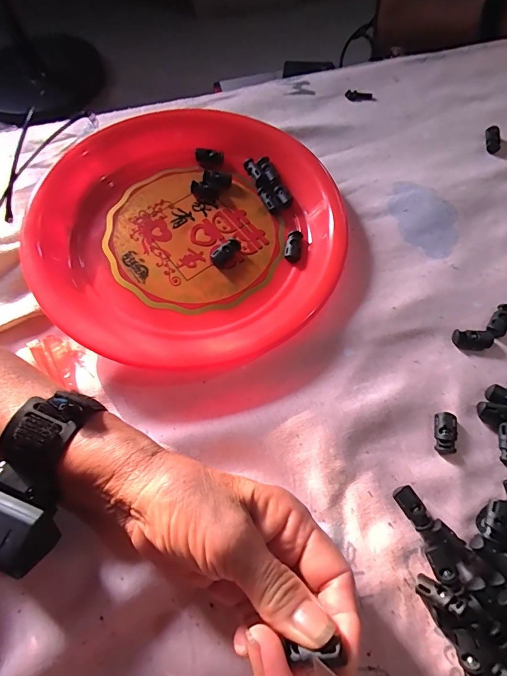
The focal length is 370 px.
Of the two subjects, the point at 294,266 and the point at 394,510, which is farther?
the point at 294,266

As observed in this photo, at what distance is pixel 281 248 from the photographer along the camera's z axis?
321 mm

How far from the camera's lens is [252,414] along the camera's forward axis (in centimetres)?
26.5

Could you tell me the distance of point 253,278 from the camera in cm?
31.1

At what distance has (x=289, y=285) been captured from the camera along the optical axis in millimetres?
309

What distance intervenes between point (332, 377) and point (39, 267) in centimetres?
23.9

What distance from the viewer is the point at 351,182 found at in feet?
1.15

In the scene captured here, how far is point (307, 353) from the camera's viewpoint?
0.28 m

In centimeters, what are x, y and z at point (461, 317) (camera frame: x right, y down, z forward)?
(16.8, -1.6, 29.7)

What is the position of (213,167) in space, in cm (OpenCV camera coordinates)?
(-3.9, -16.6, 35.6)

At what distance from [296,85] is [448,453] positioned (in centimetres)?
39.5

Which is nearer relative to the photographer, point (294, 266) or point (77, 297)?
point (77, 297)

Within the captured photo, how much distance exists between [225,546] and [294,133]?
0.37 m

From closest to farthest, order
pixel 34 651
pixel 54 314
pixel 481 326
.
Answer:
1. pixel 34 651
2. pixel 54 314
3. pixel 481 326

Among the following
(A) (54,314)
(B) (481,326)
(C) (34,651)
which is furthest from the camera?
(B) (481,326)

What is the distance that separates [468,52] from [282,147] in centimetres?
28.9

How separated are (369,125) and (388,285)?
0.20 metres

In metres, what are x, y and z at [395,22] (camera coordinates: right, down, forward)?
(0.238, -0.529, 0.614)

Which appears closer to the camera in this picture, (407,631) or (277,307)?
(407,631)

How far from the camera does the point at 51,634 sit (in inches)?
8.28

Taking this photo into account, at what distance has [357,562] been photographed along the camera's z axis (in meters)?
0.23

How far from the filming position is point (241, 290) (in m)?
0.31

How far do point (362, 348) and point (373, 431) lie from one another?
0.06m
